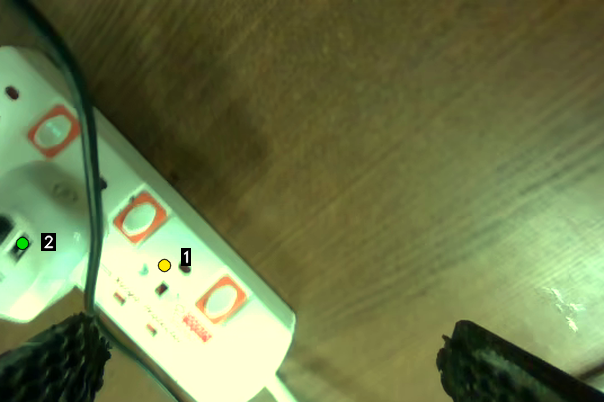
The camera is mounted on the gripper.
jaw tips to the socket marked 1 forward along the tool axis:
0.07 meters
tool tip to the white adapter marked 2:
0.11 meters
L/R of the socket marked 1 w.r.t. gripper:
left
